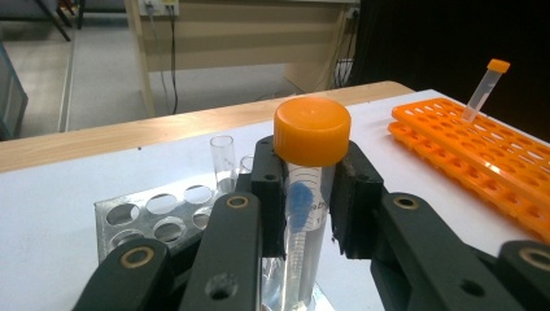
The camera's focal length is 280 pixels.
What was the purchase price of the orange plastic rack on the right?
The photo cannot show its price.
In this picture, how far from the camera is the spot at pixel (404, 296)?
Looks like 6.7 cm.
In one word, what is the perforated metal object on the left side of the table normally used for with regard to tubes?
Holding
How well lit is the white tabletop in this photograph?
The white tabletop is brightly and clearly lit.
